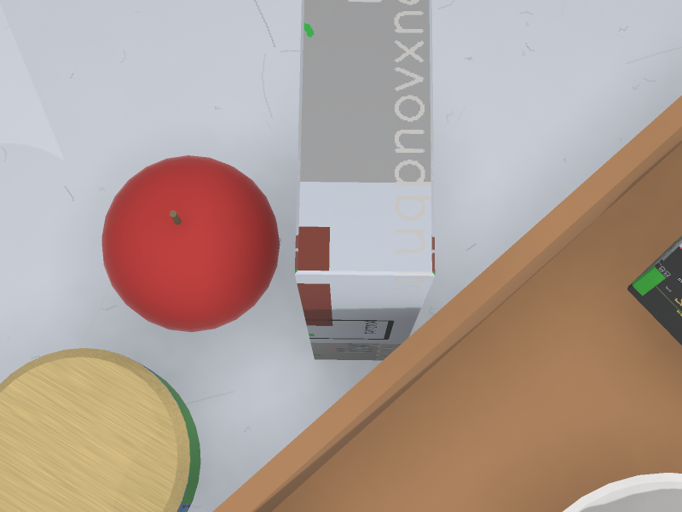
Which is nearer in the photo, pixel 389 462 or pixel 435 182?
pixel 389 462

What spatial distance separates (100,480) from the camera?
13.61 inches

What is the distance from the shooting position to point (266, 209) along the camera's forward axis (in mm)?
360

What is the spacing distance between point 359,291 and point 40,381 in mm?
160

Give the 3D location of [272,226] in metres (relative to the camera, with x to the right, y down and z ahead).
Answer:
(-0.026, -0.011, 0.362)

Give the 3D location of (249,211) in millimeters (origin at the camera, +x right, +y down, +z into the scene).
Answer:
(-34, -17, 350)

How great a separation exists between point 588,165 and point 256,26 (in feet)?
0.53

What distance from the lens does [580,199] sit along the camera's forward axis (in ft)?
0.93

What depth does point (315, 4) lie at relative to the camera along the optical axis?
25.2 centimetres

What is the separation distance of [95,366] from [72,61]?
0.15 metres

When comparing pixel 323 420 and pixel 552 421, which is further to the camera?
pixel 552 421

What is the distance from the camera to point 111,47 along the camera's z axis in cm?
42.6

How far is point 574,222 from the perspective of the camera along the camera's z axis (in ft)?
0.92

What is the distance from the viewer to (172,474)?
13.63 inches

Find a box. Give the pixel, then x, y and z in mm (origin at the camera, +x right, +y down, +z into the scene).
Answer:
(364, 174), at (6, -21, 240)

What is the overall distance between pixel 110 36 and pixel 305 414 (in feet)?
0.63

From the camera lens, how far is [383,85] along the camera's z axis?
246 mm

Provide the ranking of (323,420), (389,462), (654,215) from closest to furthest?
1. (323,420)
2. (389,462)
3. (654,215)
